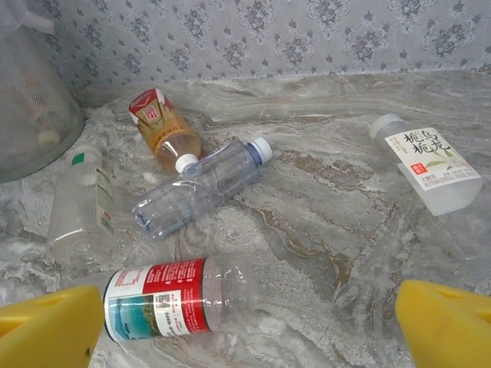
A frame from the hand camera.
Distance the end effector must still advance to draw level with the red-label bottle at column 164, row 295 in centimetres? A rough figure will do.
12 cm
I need to line up with the red-label bottle at column 164, row 295. How far sideways in centimetres? A rough figure will do.
left by 7 cm
